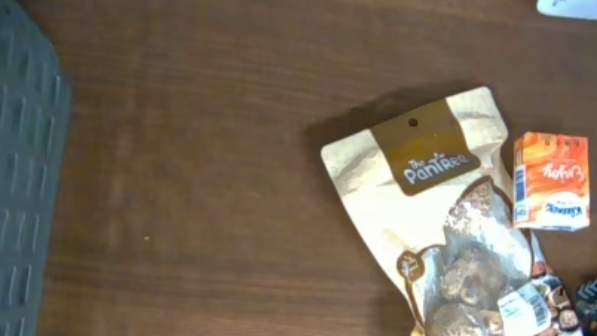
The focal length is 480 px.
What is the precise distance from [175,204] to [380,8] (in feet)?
0.796

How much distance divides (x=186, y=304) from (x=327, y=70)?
0.742 feet

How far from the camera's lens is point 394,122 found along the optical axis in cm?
38.4

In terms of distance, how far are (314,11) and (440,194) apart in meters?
0.193

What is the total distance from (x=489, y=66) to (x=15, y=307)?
41.9 centimetres

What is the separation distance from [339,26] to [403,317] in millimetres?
252

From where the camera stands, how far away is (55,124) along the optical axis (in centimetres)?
39.1

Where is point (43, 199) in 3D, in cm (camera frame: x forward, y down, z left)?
(38.0, 2.5, 19.5)

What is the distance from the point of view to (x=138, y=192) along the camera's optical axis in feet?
1.325

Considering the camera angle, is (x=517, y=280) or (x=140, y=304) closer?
(x=517, y=280)

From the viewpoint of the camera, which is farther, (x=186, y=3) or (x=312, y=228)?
(x=186, y=3)

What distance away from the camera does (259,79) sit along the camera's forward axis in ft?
1.374

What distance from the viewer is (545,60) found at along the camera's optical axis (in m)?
0.417

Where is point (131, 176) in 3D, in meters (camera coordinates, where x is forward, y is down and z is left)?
(0.406, 0.007, 0.137)

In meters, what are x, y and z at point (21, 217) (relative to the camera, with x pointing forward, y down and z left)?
(0.347, 0.035, 0.194)

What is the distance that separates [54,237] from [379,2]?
0.337 m

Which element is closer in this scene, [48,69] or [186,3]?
[48,69]

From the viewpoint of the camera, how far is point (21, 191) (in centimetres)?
34.4

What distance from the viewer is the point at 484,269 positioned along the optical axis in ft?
1.179

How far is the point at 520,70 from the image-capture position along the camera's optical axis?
0.416 metres

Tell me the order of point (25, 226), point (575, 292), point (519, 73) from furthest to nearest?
point (519, 73) > point (575, 292) > point (25, 226)

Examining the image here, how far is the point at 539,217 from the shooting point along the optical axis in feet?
1.107

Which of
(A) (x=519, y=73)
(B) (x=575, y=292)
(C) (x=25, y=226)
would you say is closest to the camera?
(C) (x=25, y=226)
